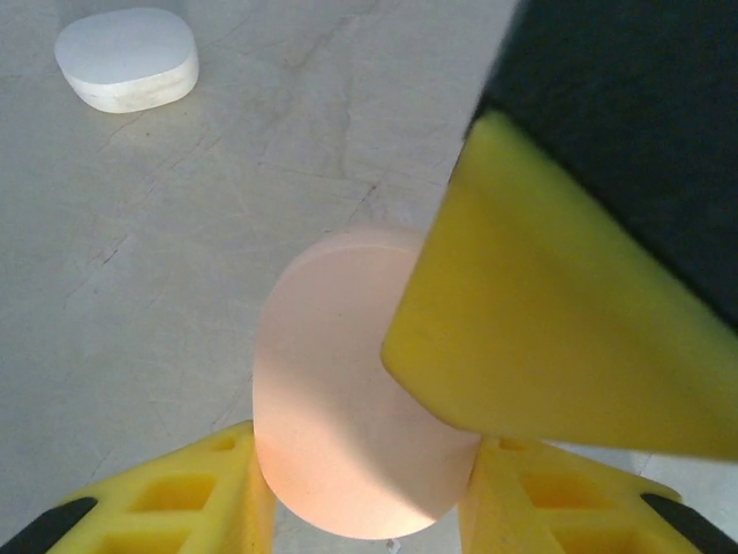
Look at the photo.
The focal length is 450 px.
The pink charging case near column 358, row 405 has a depth from the camera of 2.9 in.
The image puts the white case near column 127, row 59 at a depth of 7.8 in.
The distance separating the white case near column 127, row 59 and pixel column 355, row 455 is roughly 8.1 in.
Of pixel column 99, row 232 and pixel column 355, row 455, the shallower in depth is pixel column 355, row 455.
Of pixel column 300, row 298 and pixel column 682, row 238, the one nearer the lens is pixel column 682, row 238.
Pixel column 208, row 413 has a depth from the camera of 7.2 in.
As the crow flies, pixel column 354, row 465 to the pink charging case near column 358, row 405 is 0.5 in.
Pixel column 173, row 130 is at a depth of 8.7 in.
